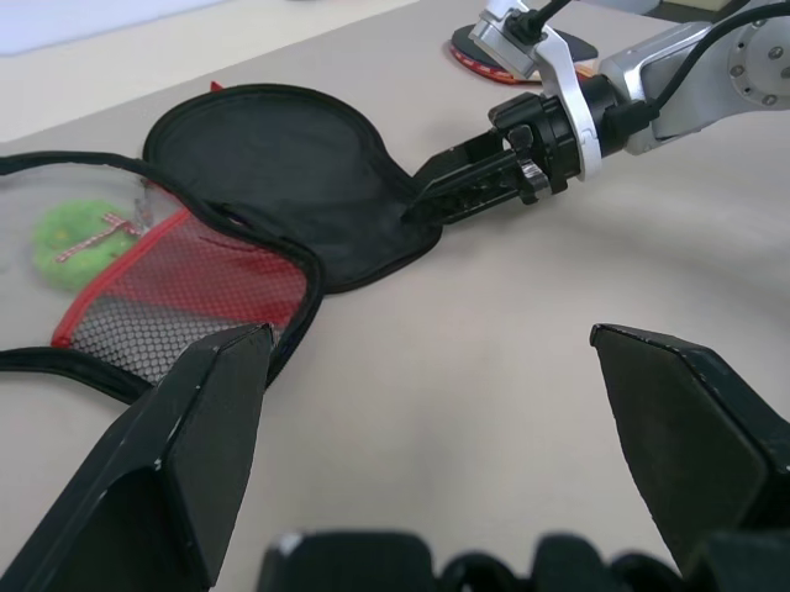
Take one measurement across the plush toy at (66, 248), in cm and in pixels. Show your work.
Real size ≈ 6.2 cm
Endpoints: (39, 272), (115, 207)
Size in the image = √((115 - 39)² + (272 - 207)²) = 100 px
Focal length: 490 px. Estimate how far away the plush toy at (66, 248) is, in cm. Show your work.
Distance from the camera = focal length · real size / size in the image = 490 · 6.2 / 100 = 30.4 cm
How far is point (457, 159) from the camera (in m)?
0.332
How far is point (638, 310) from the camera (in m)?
0.275
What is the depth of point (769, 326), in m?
0.267
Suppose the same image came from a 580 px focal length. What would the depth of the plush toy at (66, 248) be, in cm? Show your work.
Distance from the camera = focal length · real size / size in the image = 580 · 6.2 / 100 = 36.0 cm
